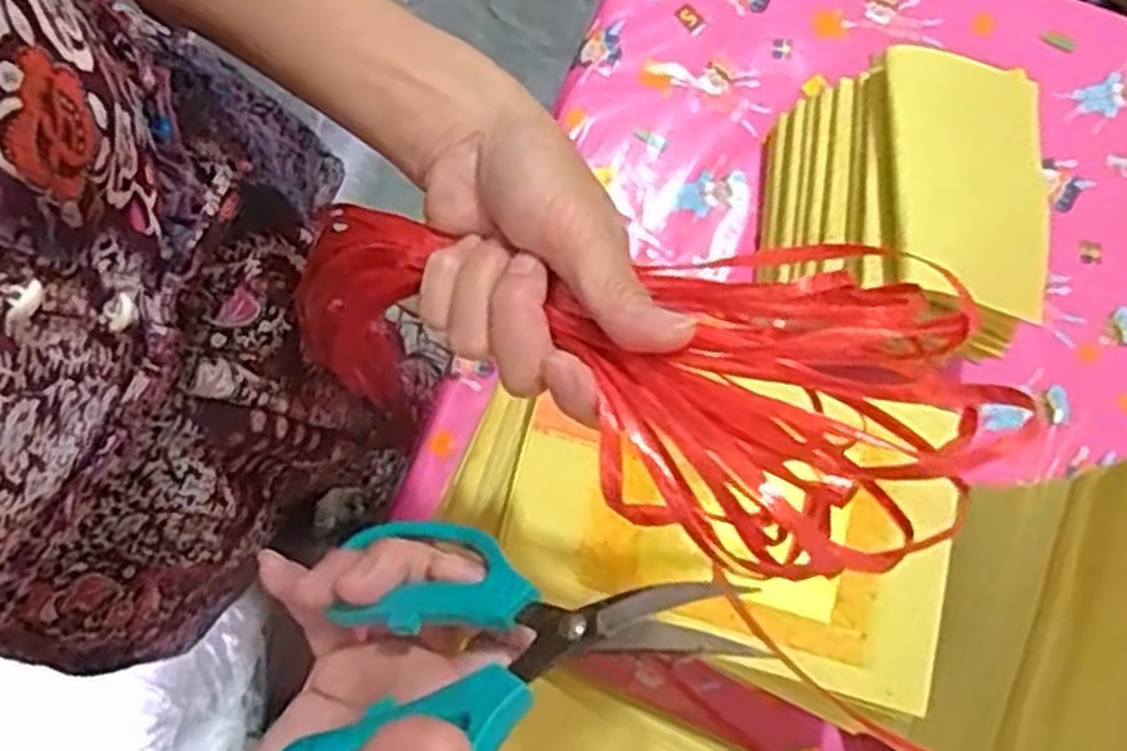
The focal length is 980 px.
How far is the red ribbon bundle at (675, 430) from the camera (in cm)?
34.7
